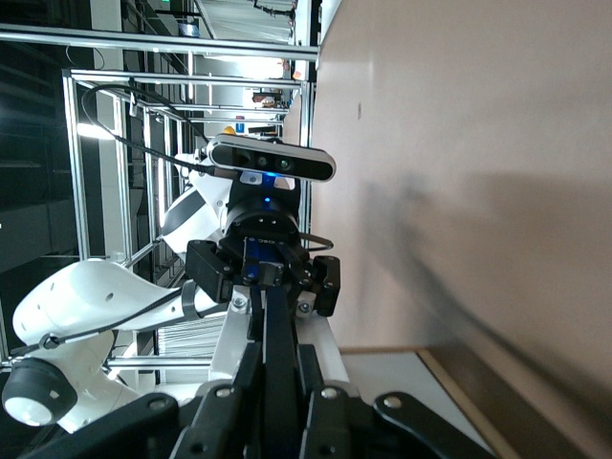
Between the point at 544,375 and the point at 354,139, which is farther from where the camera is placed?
the point at 354,139

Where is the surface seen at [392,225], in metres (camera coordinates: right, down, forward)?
(0.110, -0.008, 0.487)

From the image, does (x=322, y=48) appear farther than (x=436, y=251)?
Yes

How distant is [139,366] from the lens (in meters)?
1.440

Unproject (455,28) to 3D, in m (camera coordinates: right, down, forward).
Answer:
(0.130, -0.179, 0.324)

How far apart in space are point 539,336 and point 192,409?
0.668ft

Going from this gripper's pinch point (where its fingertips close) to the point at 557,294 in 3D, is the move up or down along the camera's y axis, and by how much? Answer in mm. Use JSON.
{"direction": "up", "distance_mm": 24}

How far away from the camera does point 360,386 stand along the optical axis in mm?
312

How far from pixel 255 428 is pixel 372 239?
47.2 centimetres

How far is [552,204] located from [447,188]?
5.09 inches

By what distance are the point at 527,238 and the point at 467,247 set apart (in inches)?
2.83

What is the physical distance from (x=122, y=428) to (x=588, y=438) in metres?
0.217

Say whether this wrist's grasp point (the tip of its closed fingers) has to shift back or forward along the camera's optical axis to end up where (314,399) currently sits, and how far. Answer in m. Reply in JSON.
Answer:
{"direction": "back", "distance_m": 0.049}

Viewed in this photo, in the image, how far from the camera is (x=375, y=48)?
57.1 centimetres

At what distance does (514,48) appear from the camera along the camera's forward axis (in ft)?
0.804

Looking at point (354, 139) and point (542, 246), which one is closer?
point (542, 246)

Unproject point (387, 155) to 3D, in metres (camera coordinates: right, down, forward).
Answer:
(0.109, -0.104, 0.507)

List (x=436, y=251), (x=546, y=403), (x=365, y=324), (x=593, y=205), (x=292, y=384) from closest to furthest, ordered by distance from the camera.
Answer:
(x=292, y=384) → (x=593, y=205) → (x=546, y=403) → (x=436, y=251) → (x=365, y=324)

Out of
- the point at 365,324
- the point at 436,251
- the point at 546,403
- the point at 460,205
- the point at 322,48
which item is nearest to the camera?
the point at 546,403

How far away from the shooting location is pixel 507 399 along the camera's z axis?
0.250 metres

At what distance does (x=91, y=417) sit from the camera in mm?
565

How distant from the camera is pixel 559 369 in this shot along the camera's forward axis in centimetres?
20.5

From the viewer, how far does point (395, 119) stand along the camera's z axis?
47.8 cm

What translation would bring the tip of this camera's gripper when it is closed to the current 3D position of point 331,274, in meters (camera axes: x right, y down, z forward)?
(0.028, -0.028, 0.107)

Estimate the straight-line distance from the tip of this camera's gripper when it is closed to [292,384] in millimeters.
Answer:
27

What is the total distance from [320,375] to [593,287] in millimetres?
149

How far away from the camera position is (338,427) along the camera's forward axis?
0.099 metres
